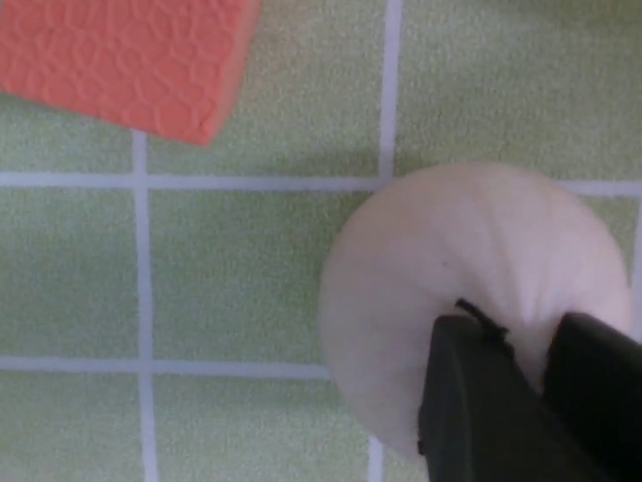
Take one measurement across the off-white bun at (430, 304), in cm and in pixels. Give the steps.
True size ≈ 4.9 cm
Edges: (326, 363), (594, 213)
Size in pixels = √((594 − 326)² + (363 − 213)²) = 307 px
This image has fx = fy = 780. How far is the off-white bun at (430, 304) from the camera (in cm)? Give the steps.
Depth = focal length × true size / size in pixels = 780 × 4.9 / 307 = 12.4 cm
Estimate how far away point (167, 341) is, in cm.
16.2
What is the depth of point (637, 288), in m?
0.148
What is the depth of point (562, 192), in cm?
12.6
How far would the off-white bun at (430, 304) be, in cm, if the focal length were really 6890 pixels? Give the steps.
Depth = focal length × true size / size in pixels = 6890 × 4.9 / 307 = 110.0 cm
